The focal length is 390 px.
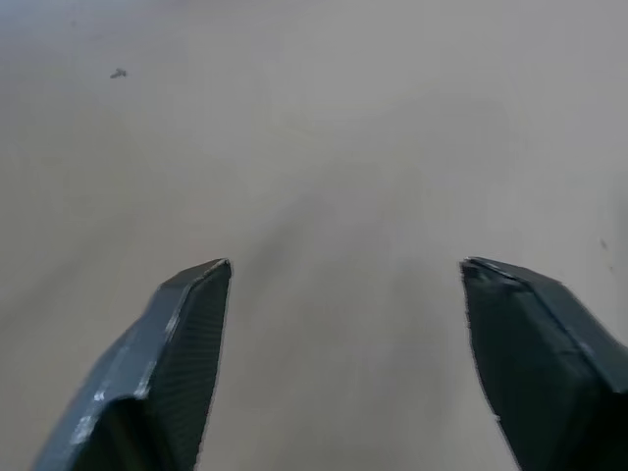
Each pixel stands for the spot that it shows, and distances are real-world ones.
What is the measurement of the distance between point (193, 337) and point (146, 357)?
13 millimetres

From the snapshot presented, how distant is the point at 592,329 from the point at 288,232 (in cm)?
10.6

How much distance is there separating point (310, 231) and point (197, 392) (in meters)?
0.088

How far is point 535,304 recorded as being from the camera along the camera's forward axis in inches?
2.75

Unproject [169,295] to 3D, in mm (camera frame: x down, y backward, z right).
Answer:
(11, -73, -26)

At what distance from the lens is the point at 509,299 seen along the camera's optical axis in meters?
0.075

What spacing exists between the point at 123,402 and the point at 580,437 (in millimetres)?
70

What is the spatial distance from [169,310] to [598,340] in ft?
0.234

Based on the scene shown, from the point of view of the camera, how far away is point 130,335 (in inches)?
2.52

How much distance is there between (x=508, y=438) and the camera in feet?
0.244

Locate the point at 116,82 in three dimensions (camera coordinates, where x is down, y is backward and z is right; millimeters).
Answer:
(-82, -204, -103)

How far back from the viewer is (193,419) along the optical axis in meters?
0.071

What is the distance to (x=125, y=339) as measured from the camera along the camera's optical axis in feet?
0.208

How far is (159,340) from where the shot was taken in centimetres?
6.3

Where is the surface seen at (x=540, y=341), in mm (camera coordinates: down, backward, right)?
(18, -66, 40)

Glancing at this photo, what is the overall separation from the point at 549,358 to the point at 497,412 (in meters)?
0.022

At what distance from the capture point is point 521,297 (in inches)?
2.84

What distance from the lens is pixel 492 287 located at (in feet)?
0.273
